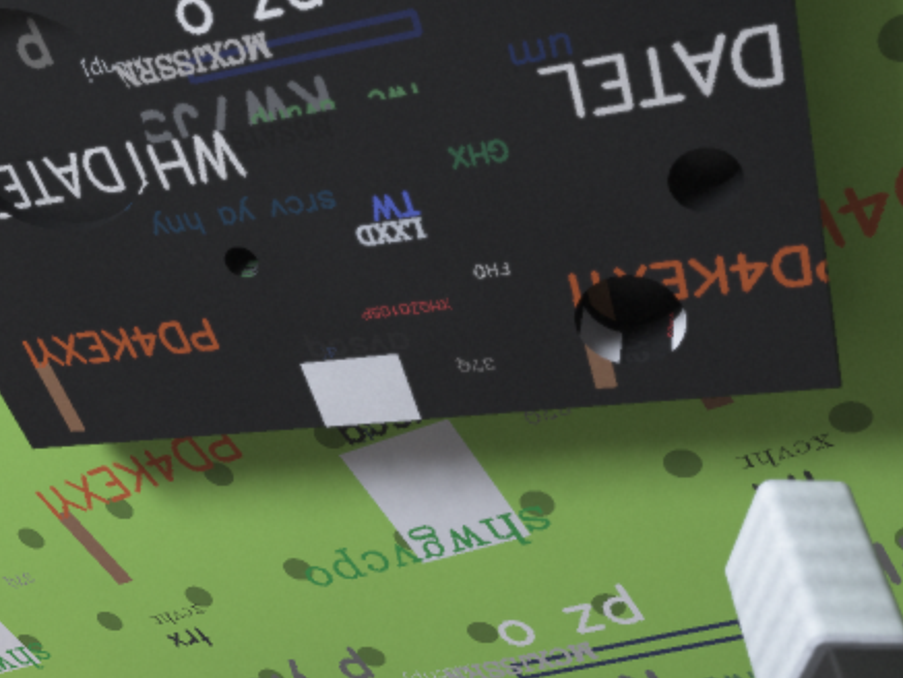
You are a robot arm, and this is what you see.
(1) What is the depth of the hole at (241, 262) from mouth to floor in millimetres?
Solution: 6 millimetres
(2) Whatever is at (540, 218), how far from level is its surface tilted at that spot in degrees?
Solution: 0 degrees
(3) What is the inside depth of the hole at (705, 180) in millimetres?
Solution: 8 millimetres
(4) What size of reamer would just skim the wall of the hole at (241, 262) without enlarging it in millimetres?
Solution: 7 millimetres
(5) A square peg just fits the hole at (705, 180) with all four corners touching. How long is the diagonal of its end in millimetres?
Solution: 12 millimetres
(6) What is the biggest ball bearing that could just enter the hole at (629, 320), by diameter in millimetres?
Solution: 19 millimetres
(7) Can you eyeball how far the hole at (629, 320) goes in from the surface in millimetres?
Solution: 12 millimetres
